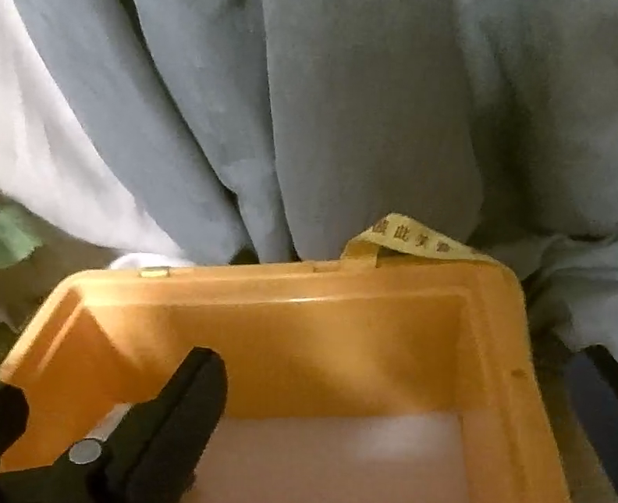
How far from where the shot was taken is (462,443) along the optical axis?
30.0 cm

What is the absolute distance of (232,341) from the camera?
310 mm

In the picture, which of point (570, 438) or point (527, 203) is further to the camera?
point (527, 203)

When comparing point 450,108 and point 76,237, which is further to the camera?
point 76,237

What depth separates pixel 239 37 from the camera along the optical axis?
11.09 inches

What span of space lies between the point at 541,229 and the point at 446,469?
0.203m

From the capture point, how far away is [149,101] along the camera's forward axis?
0.983ft

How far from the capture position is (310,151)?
0.290 m

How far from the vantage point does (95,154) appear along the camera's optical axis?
0.431 meters

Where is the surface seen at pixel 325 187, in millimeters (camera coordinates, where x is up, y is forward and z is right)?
(40, 305, 10)

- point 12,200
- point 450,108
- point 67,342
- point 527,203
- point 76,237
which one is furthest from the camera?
point 76,237

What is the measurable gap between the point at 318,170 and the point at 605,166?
0.611 ft

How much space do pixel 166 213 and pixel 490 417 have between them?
0.901 ft

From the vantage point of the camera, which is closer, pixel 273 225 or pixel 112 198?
pixel 273 225

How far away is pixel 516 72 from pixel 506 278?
136mm

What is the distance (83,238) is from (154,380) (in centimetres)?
18.4

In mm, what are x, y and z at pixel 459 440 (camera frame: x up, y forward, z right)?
(-134, 306, 100)

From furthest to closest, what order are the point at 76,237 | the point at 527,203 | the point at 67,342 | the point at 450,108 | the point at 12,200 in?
the point at 76,237 > the point at 12,200 > the point at 527,203 > the point at 67,342 > the point at 450,108

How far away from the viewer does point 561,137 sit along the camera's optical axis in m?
0.267

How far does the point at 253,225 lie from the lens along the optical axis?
1.206 feet

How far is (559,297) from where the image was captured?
0.330 metres

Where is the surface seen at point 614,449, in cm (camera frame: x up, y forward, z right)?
(-4.0, 7.4, 5.7)

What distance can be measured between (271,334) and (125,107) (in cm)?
18.0
